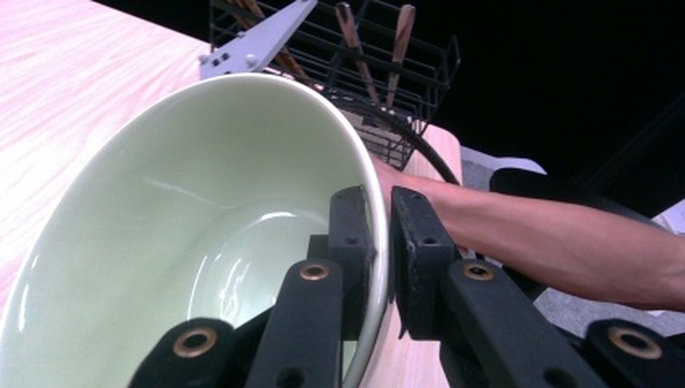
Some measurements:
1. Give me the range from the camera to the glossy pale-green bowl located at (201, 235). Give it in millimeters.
176 millimeters.
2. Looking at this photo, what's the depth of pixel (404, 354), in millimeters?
255 millimeters.
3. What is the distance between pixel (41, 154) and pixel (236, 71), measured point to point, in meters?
0.208 meters.
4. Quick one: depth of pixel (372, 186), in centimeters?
9.4 centimeters.
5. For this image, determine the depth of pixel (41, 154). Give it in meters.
0.280 meters.
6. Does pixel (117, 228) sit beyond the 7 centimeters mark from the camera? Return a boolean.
True
